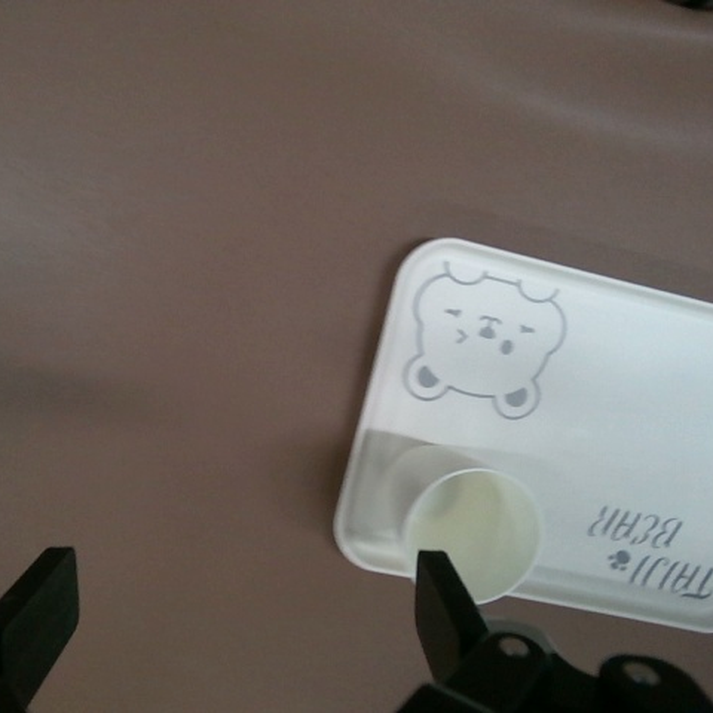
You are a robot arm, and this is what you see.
Input: How far past the fingertips, in the pointing direction, is the cup at (471,532)?
Output: 19.9 centimetres
Input: What's the horizontal offset of the tray at (633,386) from the tool tip in this view?
Output: right 24.4 centimetres
Input: Distance from the jaw tips to the tray at (633,386) along the approach axis?
Output: 22.1 centimetres
Input: If the gripper were to line up with the cup at (471,532), would it shift left or right?
Output: right
